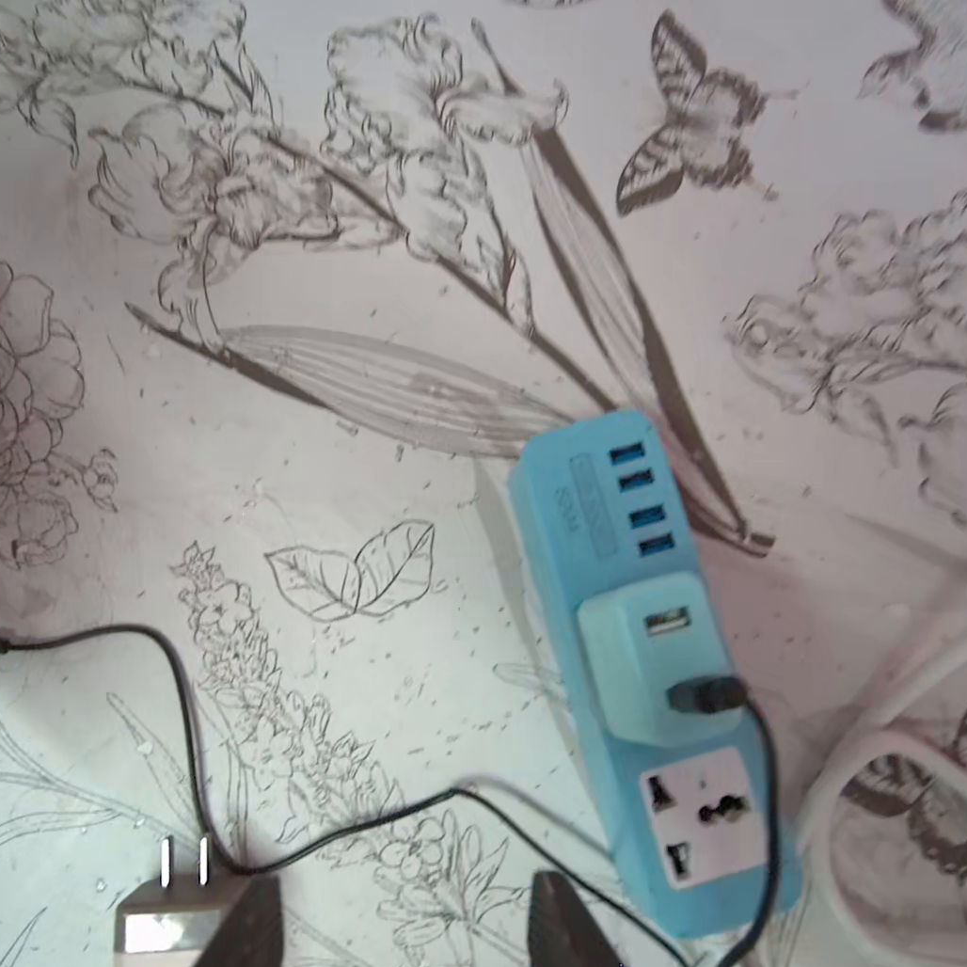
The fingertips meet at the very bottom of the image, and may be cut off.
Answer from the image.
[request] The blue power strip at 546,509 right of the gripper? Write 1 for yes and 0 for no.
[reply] 1
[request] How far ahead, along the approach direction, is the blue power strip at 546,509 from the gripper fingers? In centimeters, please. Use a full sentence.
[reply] The approach-axis offset between the TCP and the blue power strip at 546,509 is 13.8 cm.
